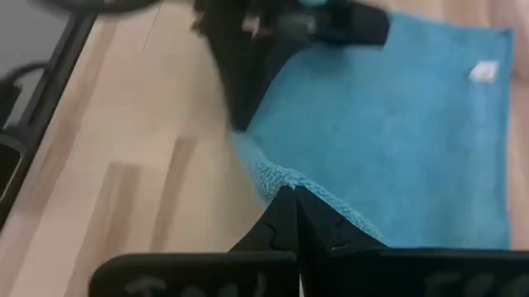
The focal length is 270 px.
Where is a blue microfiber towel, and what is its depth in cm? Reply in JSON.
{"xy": [377, 129], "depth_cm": 20.9}
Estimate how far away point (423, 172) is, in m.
0.199
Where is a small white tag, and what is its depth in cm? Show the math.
Location: (483, 73)
Endpoints: (471, 72), (497, 72)
Size in pixels = 497 - 471 = 26 px
Actual size ≈ 2.2 cm
Depth = focal length * actual size / size in pixels = 270 * 2.2 / 26 = 22.8 cm
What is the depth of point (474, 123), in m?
0.213
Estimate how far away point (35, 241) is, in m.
0.172
